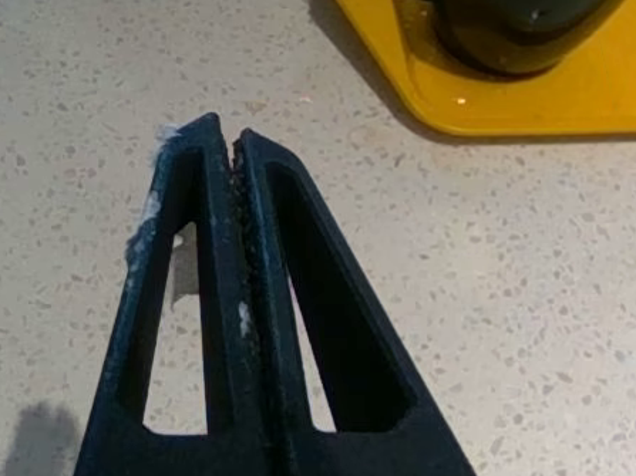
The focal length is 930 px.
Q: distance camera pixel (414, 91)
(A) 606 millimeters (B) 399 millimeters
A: B
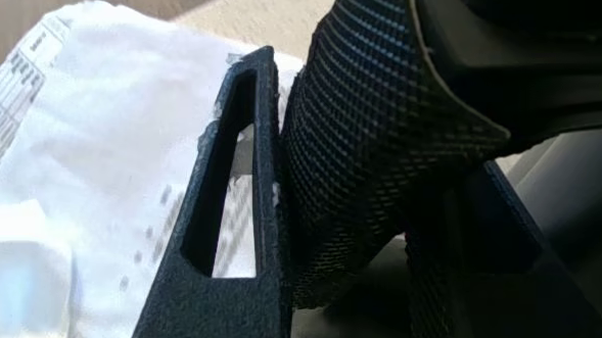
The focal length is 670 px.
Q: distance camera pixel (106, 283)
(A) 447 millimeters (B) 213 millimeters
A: A
